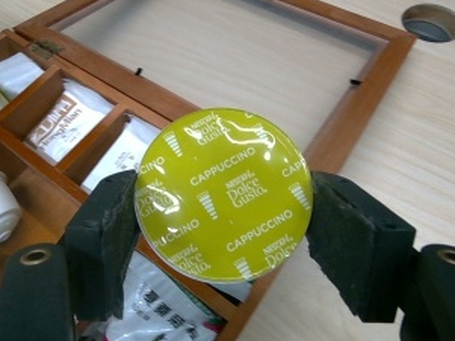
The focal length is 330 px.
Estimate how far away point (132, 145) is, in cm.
20.2
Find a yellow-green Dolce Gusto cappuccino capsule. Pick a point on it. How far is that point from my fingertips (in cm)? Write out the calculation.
Where the fingertips would meet: pixel (218, 197), depth ≈ 11.2 cm
Yellow-green Dolce Gusto cappuccino capsule: pixel (222, 184), depth ≈ 8.4 cm
Forward = object depth - fingertip depth = 8.4 - 11.2 = -2.8 cm
Right of the fingertips ≈ -0.1 cm
Down from the fingertips ≈ -0.5 cm
Distance = √(forward² + right² + down²) = √((-2.8)² + (-0.1)² + (-0.5)²) = 2.8 cm
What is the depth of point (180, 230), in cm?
8.7
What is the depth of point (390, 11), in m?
0.29
